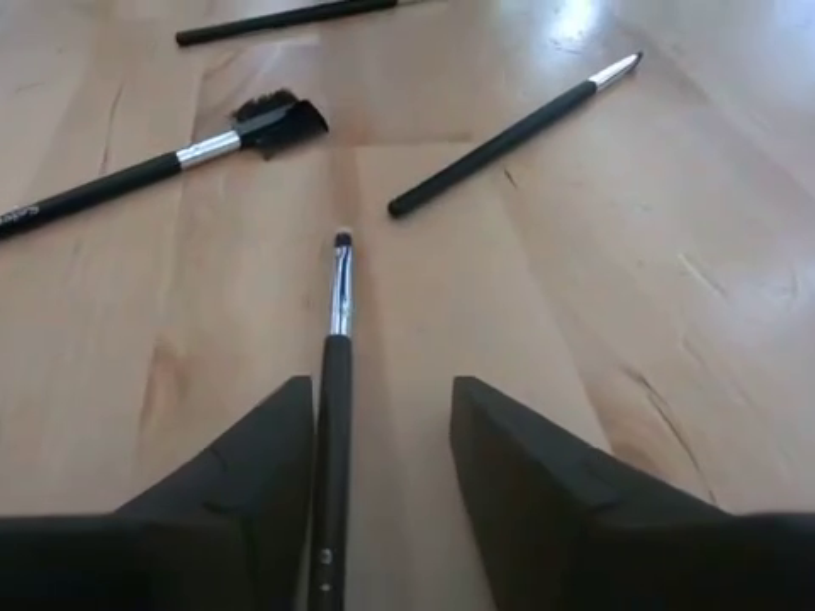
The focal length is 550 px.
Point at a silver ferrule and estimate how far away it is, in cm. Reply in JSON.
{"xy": [224, 143], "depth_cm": 14.5}
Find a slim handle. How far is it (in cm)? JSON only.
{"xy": [556, 109], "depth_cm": 15.3}
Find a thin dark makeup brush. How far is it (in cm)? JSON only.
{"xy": [337, 367], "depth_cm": 10.0}
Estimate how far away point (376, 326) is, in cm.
11.2
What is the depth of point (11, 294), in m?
0.12
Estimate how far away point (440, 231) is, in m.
0.13
